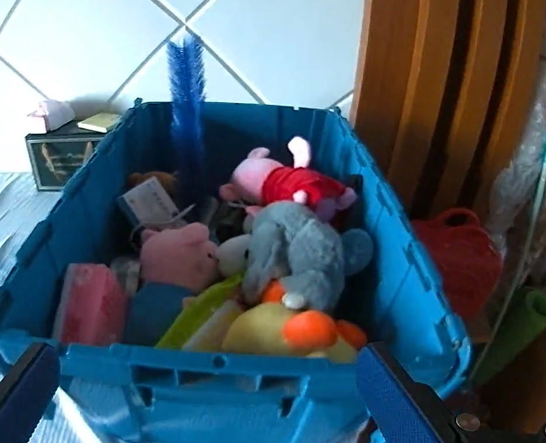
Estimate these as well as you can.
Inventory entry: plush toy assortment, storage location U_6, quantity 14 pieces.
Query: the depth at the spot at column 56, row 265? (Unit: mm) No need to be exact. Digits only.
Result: 331
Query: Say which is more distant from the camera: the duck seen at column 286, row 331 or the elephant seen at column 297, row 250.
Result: elephant
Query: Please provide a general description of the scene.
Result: A blue plastic crate filled with soft toys, including pink pigs and a grey elephant, stands in front of a pale tiled wall. A tall, fuzzy blue object rises from the back of the crate, and slatted brown wood is visible to the right. Two gripper fingers appear at the lower edge of the view.
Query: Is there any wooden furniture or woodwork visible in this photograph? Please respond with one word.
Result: Yes
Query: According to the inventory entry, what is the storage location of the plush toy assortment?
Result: Location U_6
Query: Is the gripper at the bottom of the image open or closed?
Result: The gripper is open, with its two fingers spread apart.
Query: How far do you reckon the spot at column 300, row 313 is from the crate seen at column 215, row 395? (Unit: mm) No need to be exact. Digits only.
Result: 113
